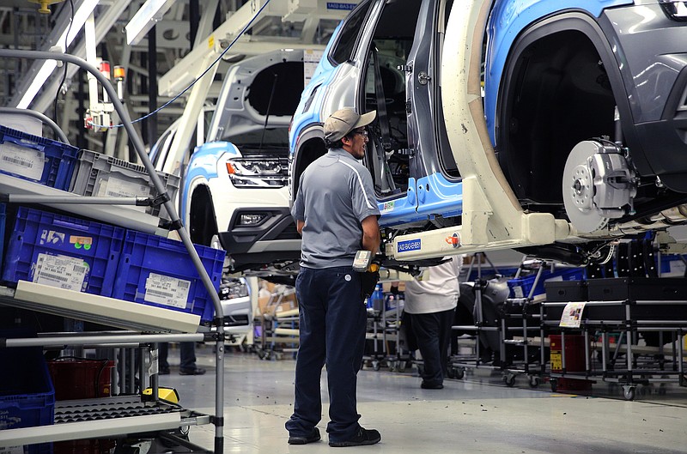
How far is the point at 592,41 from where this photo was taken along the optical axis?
3482mm

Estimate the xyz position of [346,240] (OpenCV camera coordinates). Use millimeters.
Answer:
(17, 77, 4836)

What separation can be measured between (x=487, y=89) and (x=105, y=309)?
2102 millimetres

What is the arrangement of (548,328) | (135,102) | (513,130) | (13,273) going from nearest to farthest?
1. (13,273)
2. (513,130)
3. (548,328)
4. (135,102)

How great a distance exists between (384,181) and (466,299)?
4.55 m

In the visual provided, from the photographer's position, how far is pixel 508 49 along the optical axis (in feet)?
13.4

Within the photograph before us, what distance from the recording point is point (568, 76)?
4176 mm

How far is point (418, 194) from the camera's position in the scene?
495 cm

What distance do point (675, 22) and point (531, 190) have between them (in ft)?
4.16

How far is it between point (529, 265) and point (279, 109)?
10.7ft

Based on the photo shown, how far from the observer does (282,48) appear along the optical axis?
8703 millimetres

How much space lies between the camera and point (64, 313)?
3.91 metres

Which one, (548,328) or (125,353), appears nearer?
(125,353)

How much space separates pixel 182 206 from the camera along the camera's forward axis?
912 cm

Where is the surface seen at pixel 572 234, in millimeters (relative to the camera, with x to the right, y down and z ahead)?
(1074, 36, 4035)

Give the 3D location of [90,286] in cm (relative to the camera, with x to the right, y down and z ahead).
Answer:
(-108, 25, 367)

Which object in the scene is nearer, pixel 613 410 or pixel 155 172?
pixel 155 172

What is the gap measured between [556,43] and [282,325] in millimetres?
12910

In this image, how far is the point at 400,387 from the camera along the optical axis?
8711 millimetres

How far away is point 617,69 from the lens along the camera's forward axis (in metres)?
3.34

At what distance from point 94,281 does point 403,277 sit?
451 cm

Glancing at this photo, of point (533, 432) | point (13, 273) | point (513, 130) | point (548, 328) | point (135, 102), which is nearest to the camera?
point (13, 273)
